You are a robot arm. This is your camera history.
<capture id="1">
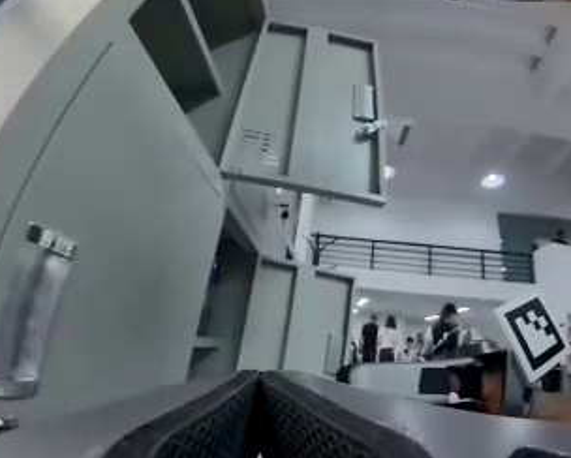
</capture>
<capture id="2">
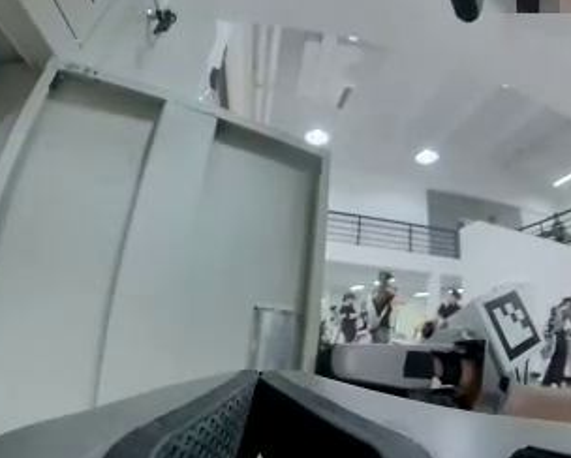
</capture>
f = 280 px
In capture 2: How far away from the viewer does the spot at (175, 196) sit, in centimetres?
19.1 centimetres

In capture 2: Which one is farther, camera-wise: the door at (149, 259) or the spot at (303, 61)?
the spot at (303, 61)

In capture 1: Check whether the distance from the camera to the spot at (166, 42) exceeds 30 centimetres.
yes

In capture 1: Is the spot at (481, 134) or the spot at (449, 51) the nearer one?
the spot at (449, 51)

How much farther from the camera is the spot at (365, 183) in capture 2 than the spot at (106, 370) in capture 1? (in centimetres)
621.4 centimetres

